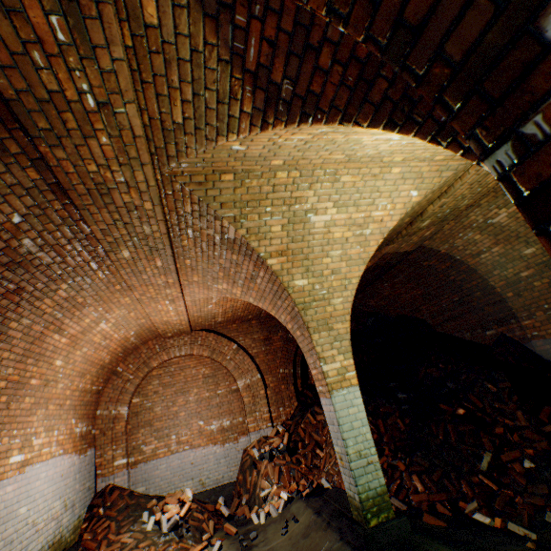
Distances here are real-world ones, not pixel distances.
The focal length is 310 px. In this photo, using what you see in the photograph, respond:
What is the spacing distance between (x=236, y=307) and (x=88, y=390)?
3.94 m

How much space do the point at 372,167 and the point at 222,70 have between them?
2.29m

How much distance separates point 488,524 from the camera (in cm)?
421

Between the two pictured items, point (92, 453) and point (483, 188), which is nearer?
point (483, 188)

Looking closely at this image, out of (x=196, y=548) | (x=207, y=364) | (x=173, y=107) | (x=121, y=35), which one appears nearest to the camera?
(x=121, y=35)

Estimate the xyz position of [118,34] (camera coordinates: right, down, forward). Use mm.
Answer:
(-956, -1471, 1911)

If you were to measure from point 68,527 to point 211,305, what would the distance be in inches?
199

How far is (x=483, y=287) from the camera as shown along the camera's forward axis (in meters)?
6.93

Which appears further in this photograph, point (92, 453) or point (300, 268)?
point (92, 453)

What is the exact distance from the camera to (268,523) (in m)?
6.00

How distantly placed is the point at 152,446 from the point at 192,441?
105 centimetres

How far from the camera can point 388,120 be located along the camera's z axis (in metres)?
1.84

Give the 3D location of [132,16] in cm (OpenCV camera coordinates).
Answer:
(-87, -159, 192)

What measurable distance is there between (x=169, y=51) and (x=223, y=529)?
860 centimetres

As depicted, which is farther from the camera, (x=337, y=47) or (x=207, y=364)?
(x=207, y=364)

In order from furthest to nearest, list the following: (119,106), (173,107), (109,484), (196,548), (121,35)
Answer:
(109,484), (196,548), (173,107), (119,106), (121,35)

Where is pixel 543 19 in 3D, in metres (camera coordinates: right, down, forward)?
(0.62, -0.59, 0.70)

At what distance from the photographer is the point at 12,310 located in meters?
3.94

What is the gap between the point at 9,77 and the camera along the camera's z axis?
78.8 inches

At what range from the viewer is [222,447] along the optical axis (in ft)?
28.3

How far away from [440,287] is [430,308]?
977 mm

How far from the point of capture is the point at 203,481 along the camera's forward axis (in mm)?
8219

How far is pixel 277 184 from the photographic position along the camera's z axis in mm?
3633
